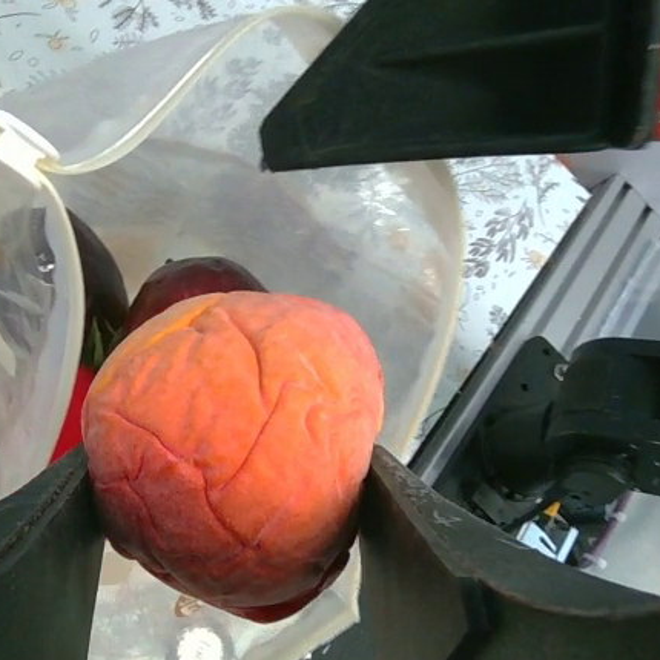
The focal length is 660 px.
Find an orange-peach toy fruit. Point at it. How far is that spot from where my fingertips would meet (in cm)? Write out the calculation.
Where the fingertips would meet: at (231, 458), depth ≈ 14.9 cm
Orange-peach toy fruit: at (232, 438), depth ≈ 11.0 cm
Forward = object depth − fingertip depth = 11.0 − 14.9 = -3.9 cm
Right of the fingertips ≈ 0.1 cm
Down from the fingertips ≈ -0.8 cm
Distance = √(forward² + right² + down²) = √((-3.9)² + 0.1² + (-0.8)²) = 4.0 cm
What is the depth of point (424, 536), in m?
0.092
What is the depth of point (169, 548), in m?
0.115
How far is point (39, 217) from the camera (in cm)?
14.4
